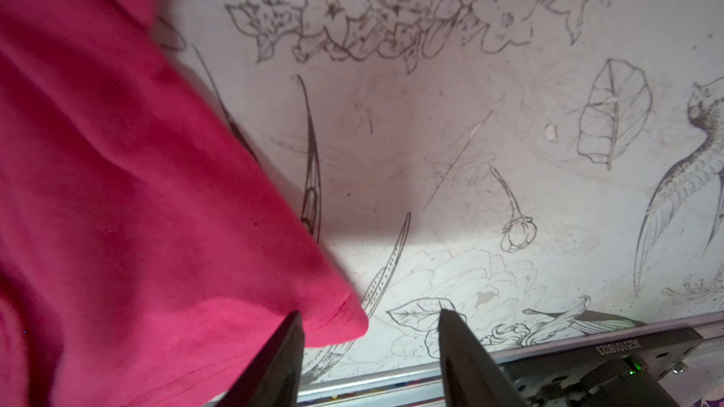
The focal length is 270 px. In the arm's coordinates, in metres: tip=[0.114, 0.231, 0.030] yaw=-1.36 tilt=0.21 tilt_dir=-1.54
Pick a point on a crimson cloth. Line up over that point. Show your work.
Crimson cloth: pixel (161, 258)
Spot straight below the gripper: (363, 269)
Gap right in the picture ≈ -0.066 m
Gap up in the picture ≈ 0.028 m
Picture right, in the arm's axes = (cos(yaw), sin(yaw)) = (cos(-1.36), sin(-1.36)) = (0.209, -0.978)
Picture up, in the arm's axes = (-sin(yaw), cos(yaw)) = (0.978, 0.209)
Move = gap right × picture right + gap up × picture up = -0.066 × (0.209, -0.978) + 0.028 × (0.978, 0.209) = (0.014, 0.070) m
New position = tip + move = (0.114, 0.231) + (0.014, 0.070) = (0.128, 0.301) m
Length of the move = √(0.014² + 0.070²) = 0.071 m
Lined up already (within 0.02 m)? 0.071 ≥ 0.02, so no
